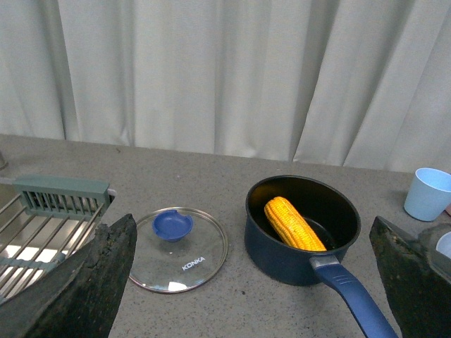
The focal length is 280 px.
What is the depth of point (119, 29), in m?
0.583
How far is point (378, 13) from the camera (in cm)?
52.6
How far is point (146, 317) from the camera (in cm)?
35.8
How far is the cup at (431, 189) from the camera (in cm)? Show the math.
Real size ≈ 10.4 cm
Endpoints: (422, 220), (438, 170)
Size in the image = √((438 − 422)² + (220 − 170)²) = 52 px
Depth = focal length × real size / size in the image = 280 × 10.4 / 52 = 56.0 cm
